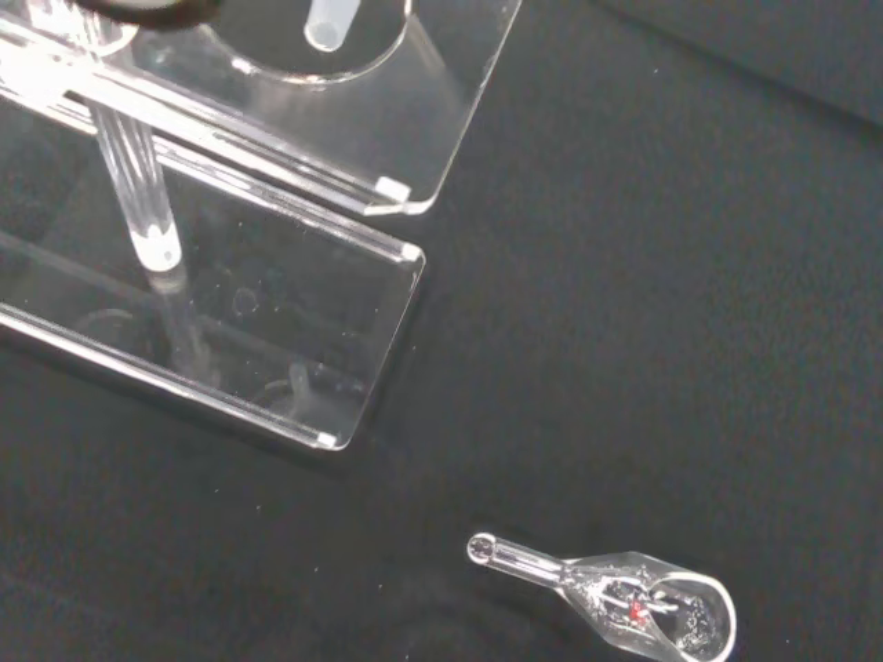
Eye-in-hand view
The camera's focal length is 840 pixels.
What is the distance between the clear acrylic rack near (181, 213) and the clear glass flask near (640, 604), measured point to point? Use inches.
Roughly 9.6 inches.
